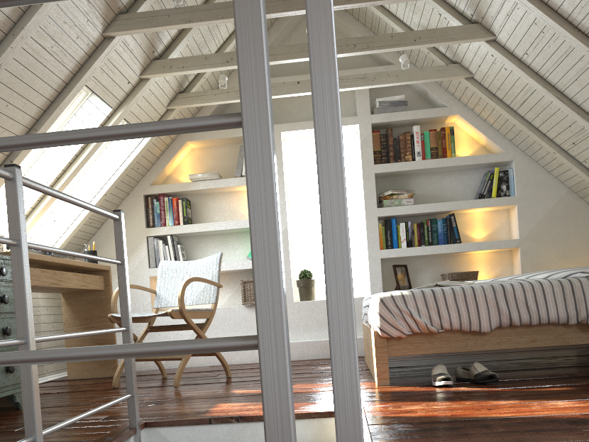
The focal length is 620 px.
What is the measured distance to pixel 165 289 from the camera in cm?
406

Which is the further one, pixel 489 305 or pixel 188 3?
pixel 188 3

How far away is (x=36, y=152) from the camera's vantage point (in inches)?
154

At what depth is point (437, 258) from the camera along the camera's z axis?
5.00m

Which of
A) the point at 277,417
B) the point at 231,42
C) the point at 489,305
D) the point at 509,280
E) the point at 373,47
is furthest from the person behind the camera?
the point at 231,42

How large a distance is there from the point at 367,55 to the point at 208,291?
248 cm

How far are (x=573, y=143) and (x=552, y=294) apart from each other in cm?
166

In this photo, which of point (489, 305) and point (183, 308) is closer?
point (489, 305)

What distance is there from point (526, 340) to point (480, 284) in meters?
0.37

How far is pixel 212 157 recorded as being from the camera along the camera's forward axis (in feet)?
17.2

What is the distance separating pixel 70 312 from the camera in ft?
14.6

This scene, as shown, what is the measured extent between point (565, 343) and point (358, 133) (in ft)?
8.51

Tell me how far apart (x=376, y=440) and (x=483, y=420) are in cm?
43

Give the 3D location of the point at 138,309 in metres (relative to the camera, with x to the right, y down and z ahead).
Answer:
(-1.24, 0.70, 4.91)

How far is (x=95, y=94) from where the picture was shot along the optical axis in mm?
3682

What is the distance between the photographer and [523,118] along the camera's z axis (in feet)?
14.5

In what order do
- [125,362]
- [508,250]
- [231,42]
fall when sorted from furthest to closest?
[508,250]
[231,42]
[125,362]

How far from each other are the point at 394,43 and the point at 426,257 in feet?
5.91

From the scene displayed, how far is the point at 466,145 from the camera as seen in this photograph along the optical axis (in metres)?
5.10

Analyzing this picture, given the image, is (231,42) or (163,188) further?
(163,188)

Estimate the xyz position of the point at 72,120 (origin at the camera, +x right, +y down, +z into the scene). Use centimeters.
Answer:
(-137, -61, 395)

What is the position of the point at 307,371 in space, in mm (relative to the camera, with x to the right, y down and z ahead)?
(84, 940, 3837)

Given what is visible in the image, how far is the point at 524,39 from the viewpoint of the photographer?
3642mm
